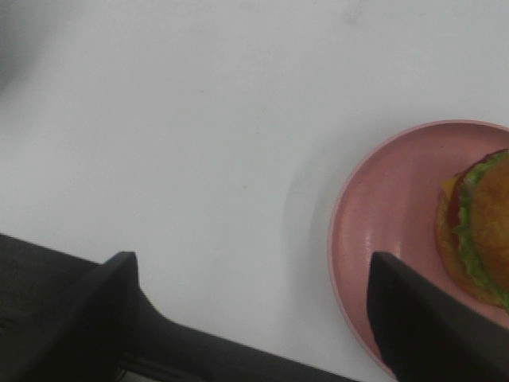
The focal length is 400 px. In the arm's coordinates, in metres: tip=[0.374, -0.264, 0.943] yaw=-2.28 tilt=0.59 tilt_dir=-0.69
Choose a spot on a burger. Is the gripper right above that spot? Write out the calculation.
Burger: at (472, 212)
Spot straight below the gripper: (251, 271)
Gap right in the picture ≈ 0.151 m
Gap up in the picture ≈ 0.041 m
Picture right, in the arm's axes = (cos(yaw), sin(yaw)) = (cos(-2.28), sin(-2.28)) = (-0.651, -0.759)
Picture up, in the arm's axes = (-sin(yaw), cos(yaw)) = (0.759, -0.651)
Move = gap right × picture right + gap up × picture up = 0.151 × (-0.651, -0.759) + 0.041 × (0.759, -0.651) = (-0.067, -0.141) m
New position = tip + move = (0.374, -0.264) + (-0.067, -0.141) = (0.307, -0.405) m
Distance to move = √((-0.067)² + (-0.141)²) = 0.156 m
Lined up (within 0.02 m)? 0.156 ≥ 0.02, so no
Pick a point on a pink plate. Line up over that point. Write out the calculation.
Pink plate: at (386, 206)
Spot straight below the gripper: (251, 271)
Gap right in the picture ≈ 0.109 m
Gap up in the picture ≈ 0.051 m
Picture right, in the arm's axes = (cos(yaw), sin(yaw)) = (cos(-2.28), sin(-2.28)) = (-0.651, -0.759)
Picture up, in the arm's axes = (-sin(yaw), cos(yaw)) = (0.759, -0.651)
Move = gap right × picture right + gap up × picture up = 0.109 × (-0.651, -0.759) + 0.051 × (0.759, -0.651) = (-0.032, -0.116) m
New position = tip + move = (0.374, -0.264) + (-0.032, -0.116) = (0.342, -0.380) m
Distance to move = √((-0.032)² + (-0.116)²) = 0.120 m
Already lined up (within 0.02 m)? 0.120 ≥ 0.02, so no
